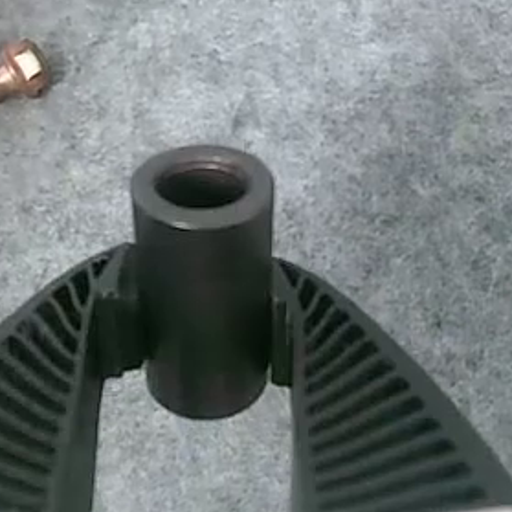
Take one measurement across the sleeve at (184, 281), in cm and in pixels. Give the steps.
Real size ≈ 2.0 cm
Edges: (134, 279), (270, 285)
Size in pixels = √((270 − 134)² + (285 − 279)²) = 136 px
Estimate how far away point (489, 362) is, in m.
0.22
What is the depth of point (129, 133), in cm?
25.7
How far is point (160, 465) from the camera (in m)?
0.22
